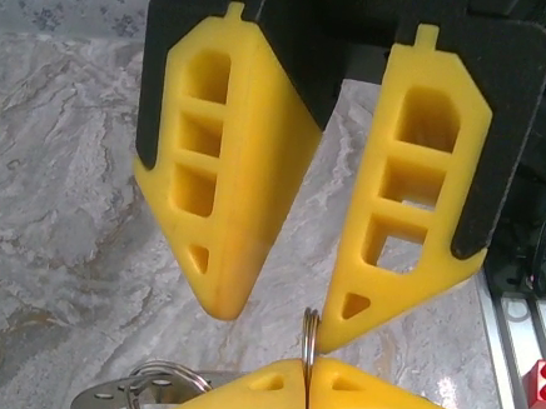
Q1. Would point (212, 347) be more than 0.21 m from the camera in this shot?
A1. yes

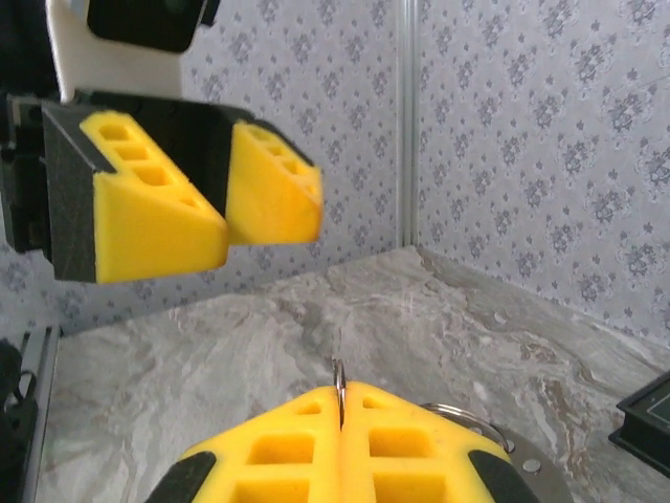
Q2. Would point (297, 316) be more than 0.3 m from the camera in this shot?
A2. yes

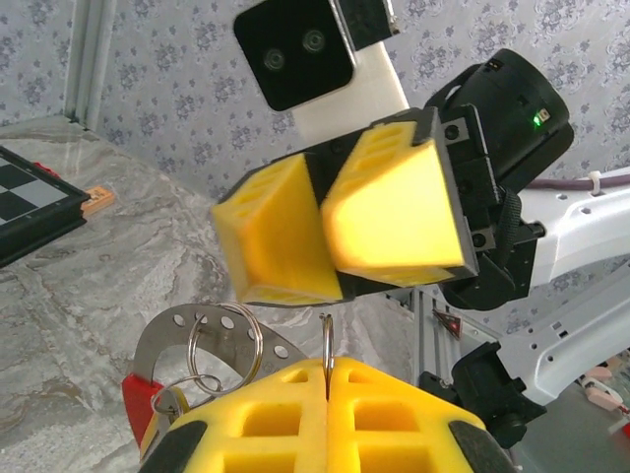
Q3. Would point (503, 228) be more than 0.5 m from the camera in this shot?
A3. no

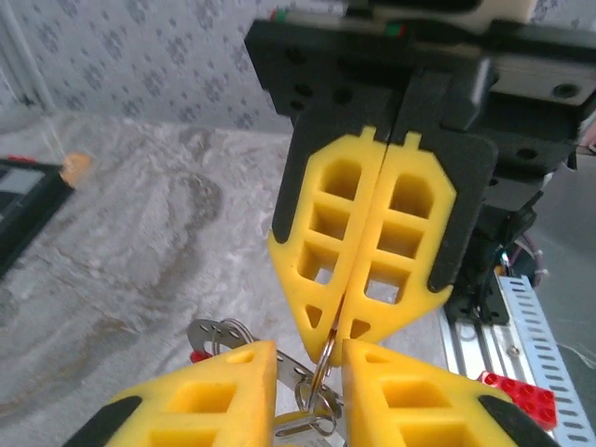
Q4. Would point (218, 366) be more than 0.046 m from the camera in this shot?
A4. yes

